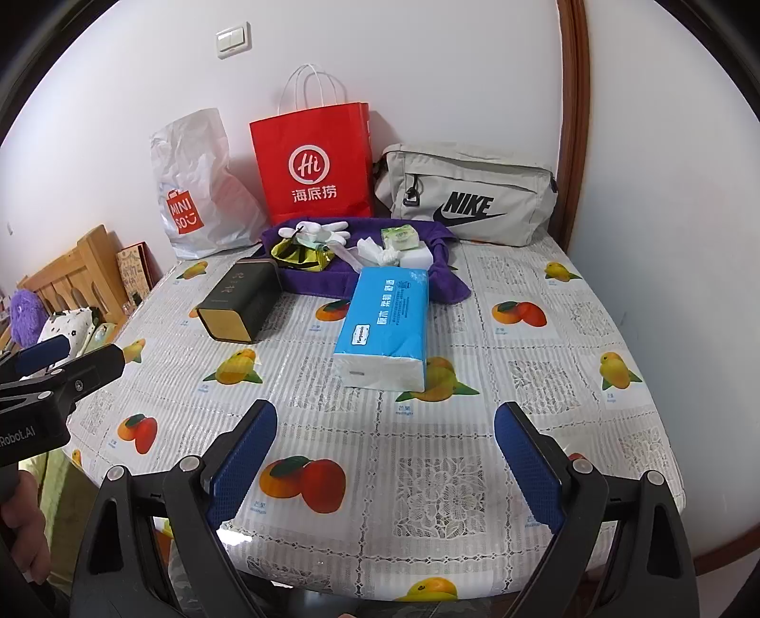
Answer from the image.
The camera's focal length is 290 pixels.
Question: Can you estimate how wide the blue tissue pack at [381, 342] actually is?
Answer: Around 0.086 metres across.

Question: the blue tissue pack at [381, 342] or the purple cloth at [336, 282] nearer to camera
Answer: It looks like the blue tissue pack is nearer.

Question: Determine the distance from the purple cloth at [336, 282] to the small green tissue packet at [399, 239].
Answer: roughly 0.117 metres

